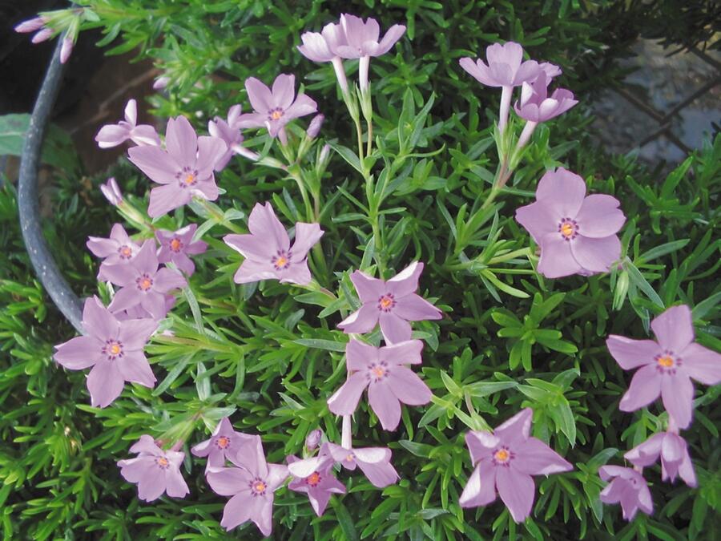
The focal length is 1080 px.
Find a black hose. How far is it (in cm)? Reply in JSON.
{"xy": [32, 205], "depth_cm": 28.8}
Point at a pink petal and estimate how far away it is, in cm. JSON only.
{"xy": [632, 351], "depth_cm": 20.3}
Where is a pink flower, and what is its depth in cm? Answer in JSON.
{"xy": [509, 466], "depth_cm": 20.9}
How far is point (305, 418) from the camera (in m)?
0.25
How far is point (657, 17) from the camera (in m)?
0.37
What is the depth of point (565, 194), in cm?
20.8
